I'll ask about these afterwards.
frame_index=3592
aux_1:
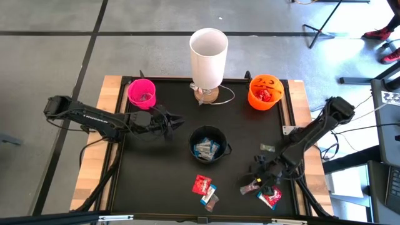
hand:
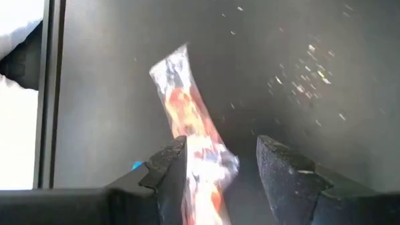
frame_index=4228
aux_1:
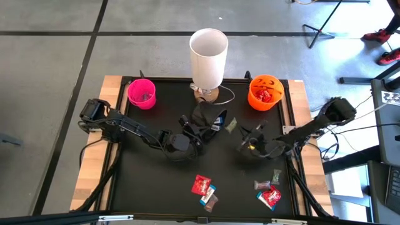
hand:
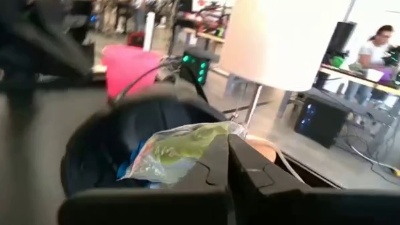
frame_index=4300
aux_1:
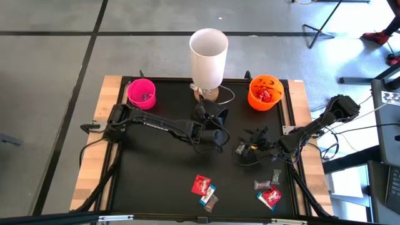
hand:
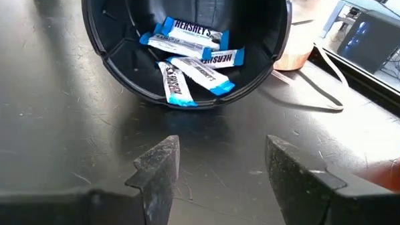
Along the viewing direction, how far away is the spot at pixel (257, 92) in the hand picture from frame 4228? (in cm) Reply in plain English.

38.2 cm or so.

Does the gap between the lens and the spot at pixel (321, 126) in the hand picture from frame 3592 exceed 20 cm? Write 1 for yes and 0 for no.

0

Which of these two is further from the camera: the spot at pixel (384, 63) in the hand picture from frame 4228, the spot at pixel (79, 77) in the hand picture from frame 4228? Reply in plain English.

That would be the spot at pixel (384, 63) in the hand picture from frame 4228.

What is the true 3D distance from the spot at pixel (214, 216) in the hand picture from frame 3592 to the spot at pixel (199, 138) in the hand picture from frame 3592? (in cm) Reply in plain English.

That's roughly 5.0 cm.

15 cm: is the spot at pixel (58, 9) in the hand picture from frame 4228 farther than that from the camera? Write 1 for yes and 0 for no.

1

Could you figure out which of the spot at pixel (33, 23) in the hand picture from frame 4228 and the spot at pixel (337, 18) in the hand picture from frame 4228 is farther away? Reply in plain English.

The spot at pixel (337, 18) in the hand picture from frame 4228 is the more distant one.

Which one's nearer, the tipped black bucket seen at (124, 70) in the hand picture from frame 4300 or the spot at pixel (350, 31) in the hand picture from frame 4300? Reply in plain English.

It's the tipped black bucket seen at (124, 70) in the hand picture from frame 4300.

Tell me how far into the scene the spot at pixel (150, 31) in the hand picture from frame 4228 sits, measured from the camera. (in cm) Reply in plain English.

Looks like 464.5 cm.

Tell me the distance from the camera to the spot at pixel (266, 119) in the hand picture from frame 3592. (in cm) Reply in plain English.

13.7 cm or so.

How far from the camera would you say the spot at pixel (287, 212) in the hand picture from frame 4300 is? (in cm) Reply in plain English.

It's roughly 8.6 cm from the lens.

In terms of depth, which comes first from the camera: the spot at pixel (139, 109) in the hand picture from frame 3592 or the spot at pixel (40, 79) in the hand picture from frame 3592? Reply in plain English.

The spot at pixel (139, 109) in the hand picture from frame 3592 is closer to the camera.

